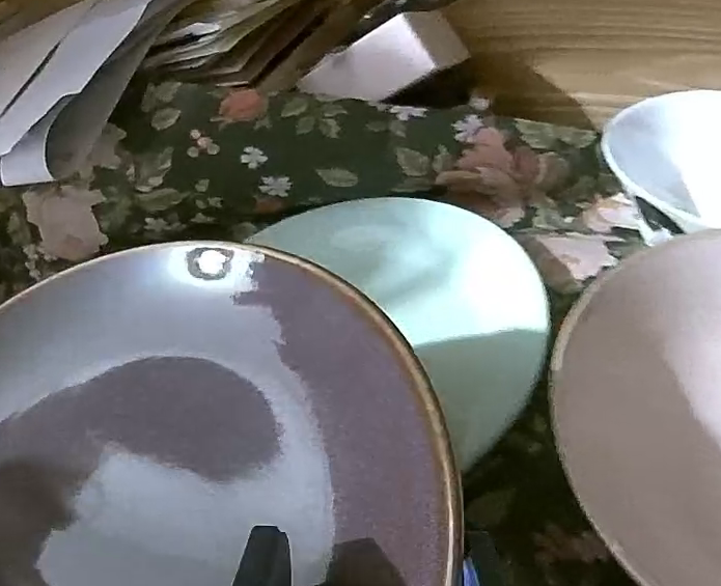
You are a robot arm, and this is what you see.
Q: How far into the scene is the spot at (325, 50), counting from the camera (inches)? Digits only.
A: 11.8
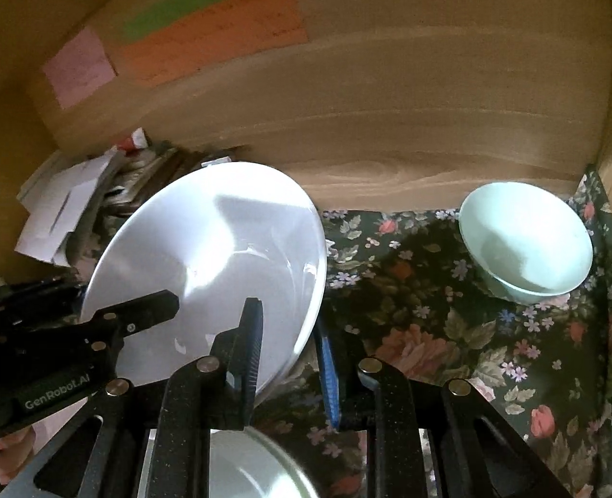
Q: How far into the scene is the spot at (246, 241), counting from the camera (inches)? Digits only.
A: 6.8
